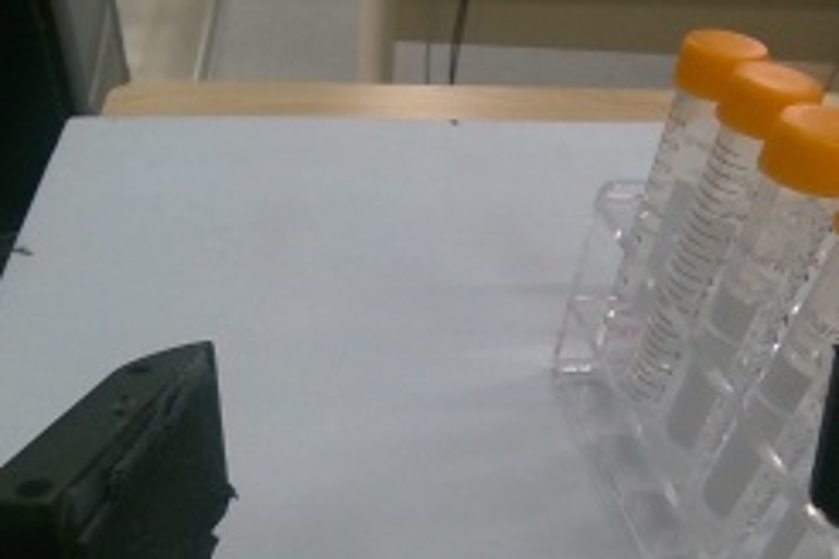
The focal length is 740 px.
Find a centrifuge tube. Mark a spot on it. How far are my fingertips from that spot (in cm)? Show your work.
Where the fingertips would meet: at (508, 384), depth ≈ 11.2 cm
Centrifuge tube: at (765, 86), depth ≈ 15.7 cm
Forward = object depth − fingertip depth = 15.7 − 11.2 = 4.5 cm
Right of the fingertips ≈ 5.9 cm
Down from the fingertips ≈ -6.3 cm
Straight-line distance = √(forward² + right² + down²) = √(4.5² + 5.9² + (-6.3)²) = 9.7 cm
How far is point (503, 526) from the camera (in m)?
0.215
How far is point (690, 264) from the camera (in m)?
0.189
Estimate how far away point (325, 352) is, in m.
0.262
